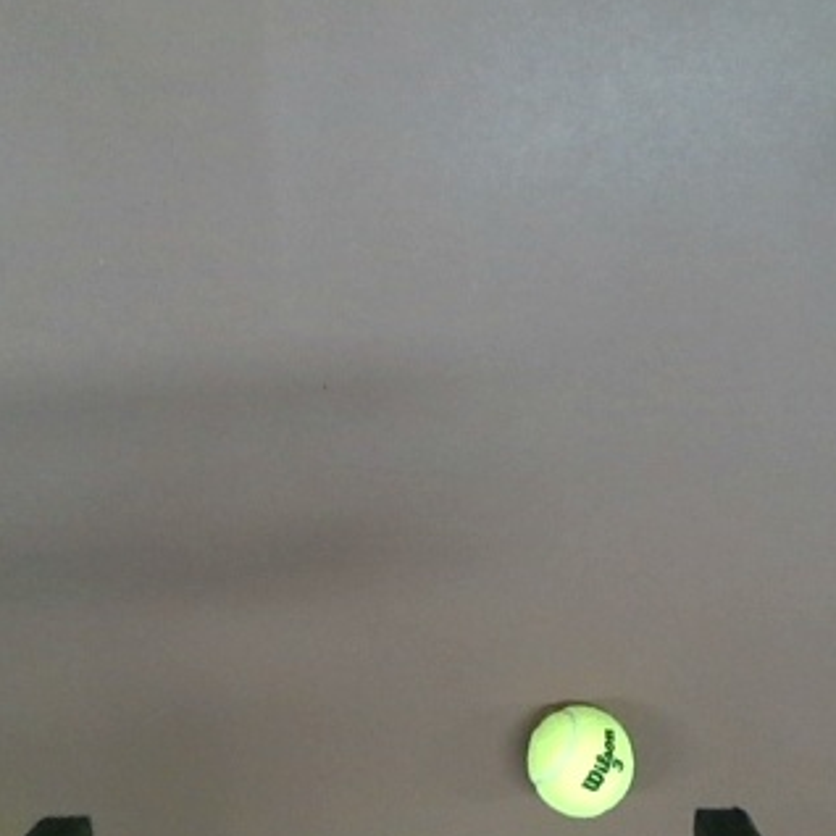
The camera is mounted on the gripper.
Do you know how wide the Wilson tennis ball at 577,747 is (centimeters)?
~6.7 centimeters

